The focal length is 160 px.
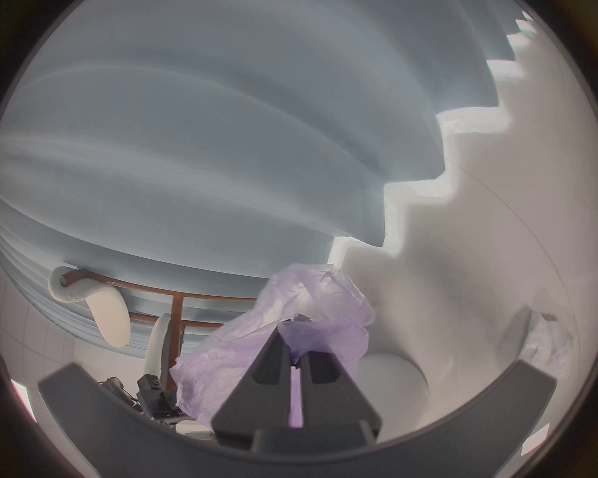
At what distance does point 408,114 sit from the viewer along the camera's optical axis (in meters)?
0.139

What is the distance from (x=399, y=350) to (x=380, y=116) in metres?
0.381

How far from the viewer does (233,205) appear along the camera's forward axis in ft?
0.931

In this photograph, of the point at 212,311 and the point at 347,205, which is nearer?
the point at 347,205

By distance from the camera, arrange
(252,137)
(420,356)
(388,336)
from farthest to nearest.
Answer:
1. (388,336)
2. (420,356)
3. (252,137)

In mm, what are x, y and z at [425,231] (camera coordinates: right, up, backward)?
(237, 15, -252)

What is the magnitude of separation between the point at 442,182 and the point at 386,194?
0.380ft

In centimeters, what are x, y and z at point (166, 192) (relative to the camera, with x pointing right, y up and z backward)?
(-22.5, 8.0, -22.3)

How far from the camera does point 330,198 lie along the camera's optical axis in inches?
8.89

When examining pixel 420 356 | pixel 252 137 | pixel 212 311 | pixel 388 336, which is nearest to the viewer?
pixel 252 137

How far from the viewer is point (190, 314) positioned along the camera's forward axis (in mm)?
538

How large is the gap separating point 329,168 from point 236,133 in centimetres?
13.5

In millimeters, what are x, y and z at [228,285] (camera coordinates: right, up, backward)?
(-185, -123, -399)

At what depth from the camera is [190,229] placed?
0.849ft

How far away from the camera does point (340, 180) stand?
0.234m

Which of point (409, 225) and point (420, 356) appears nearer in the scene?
point (420, 356)

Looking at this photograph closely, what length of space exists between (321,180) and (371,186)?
0.412 feet

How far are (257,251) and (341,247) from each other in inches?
8.70

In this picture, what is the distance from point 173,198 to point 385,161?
37.3cm

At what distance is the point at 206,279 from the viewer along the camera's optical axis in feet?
1.216

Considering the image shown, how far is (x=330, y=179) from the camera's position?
0.224m

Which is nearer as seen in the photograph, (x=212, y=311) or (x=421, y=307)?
(x=421, y=307)

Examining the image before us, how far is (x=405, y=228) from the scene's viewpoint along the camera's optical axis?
28.8 cm
